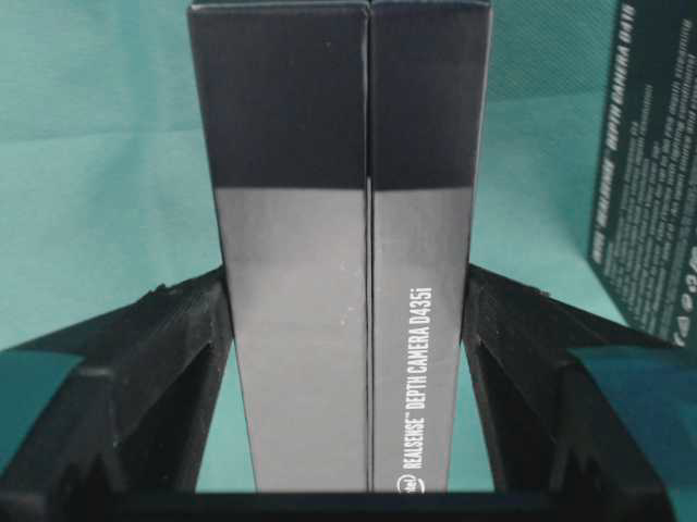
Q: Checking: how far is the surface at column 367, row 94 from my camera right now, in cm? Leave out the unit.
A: 12.8
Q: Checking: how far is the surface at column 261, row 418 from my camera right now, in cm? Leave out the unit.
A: 16.4
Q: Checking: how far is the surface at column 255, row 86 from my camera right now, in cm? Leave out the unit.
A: 12.7
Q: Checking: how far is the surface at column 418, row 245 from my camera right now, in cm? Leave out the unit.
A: 14.4
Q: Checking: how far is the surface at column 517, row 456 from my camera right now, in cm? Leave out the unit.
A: 12.6
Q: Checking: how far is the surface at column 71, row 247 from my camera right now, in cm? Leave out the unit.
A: 26.5
